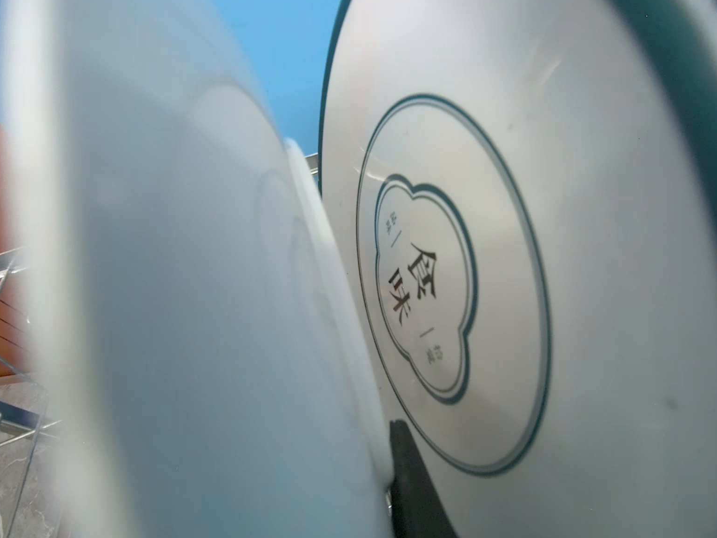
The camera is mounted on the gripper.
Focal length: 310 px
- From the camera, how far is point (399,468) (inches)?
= 3.0
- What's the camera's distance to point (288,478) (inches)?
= 2.7
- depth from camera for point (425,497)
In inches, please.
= 2.6
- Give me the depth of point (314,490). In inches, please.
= 3.1
